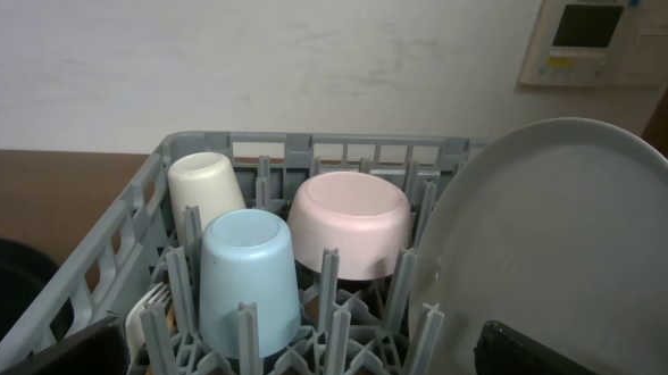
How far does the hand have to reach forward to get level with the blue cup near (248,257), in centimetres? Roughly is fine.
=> 12 centimetres
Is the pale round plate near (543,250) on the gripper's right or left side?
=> right
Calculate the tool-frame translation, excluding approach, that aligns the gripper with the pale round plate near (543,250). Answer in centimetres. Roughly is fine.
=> right 13 centimetres / down 4 centimetres
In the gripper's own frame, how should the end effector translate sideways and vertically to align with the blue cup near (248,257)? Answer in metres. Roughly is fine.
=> left 0.03 metres / down 0.05 metres
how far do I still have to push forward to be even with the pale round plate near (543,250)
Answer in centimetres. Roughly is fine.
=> 10 centimetres
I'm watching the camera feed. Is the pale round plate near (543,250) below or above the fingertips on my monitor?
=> above
